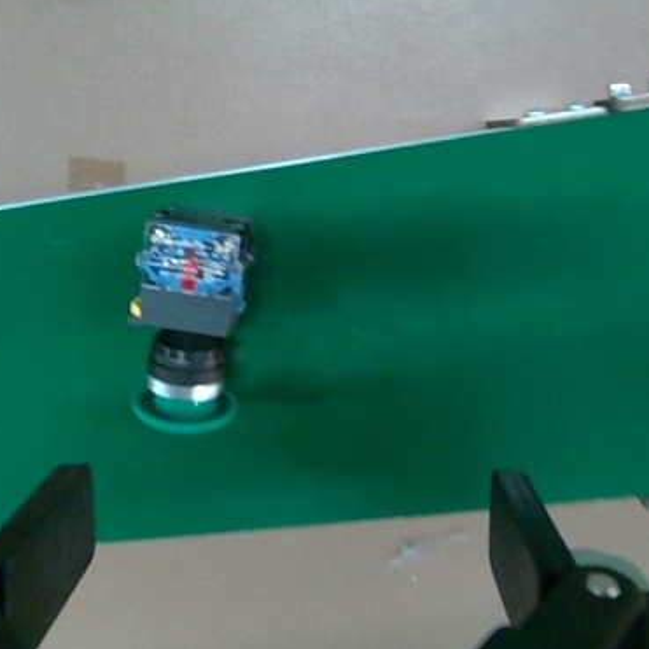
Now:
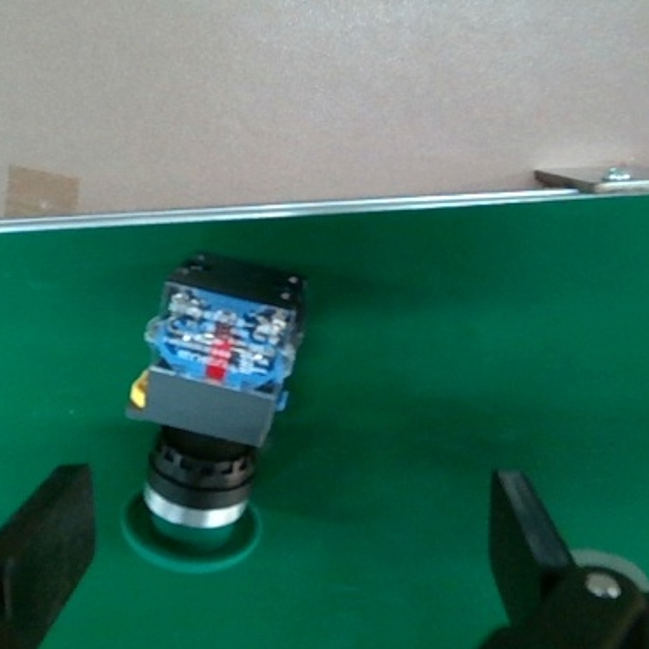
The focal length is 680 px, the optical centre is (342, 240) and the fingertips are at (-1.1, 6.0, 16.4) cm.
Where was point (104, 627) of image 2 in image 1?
[128, 488]
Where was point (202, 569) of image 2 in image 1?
[194, 430]
